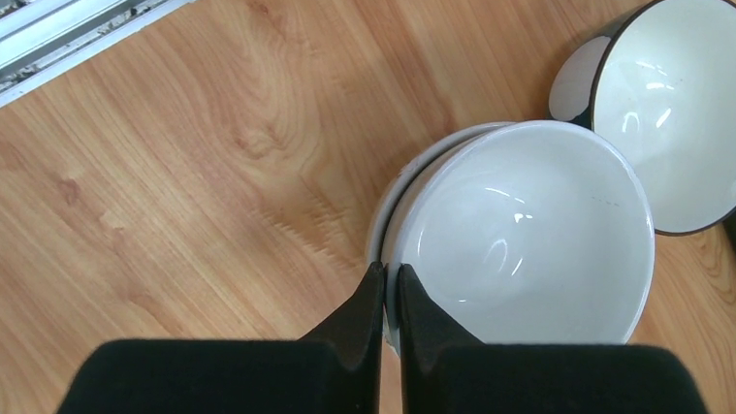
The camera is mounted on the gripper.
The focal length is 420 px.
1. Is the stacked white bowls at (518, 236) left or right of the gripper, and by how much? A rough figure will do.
right: 53 mm
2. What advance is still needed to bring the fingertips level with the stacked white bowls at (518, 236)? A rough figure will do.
28 mm
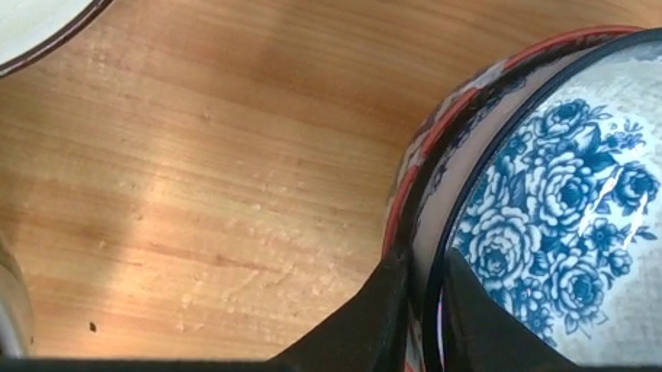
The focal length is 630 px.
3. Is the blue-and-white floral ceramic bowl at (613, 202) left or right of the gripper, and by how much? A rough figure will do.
right: 55 mm
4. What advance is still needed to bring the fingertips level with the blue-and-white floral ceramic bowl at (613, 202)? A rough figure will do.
31 mm
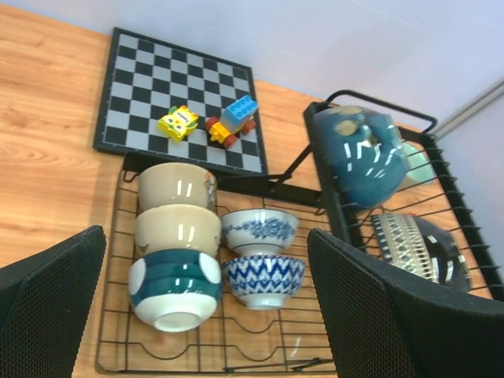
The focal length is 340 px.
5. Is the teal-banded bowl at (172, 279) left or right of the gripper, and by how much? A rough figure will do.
left: 37 mm
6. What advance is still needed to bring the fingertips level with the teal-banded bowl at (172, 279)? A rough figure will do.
82 mm
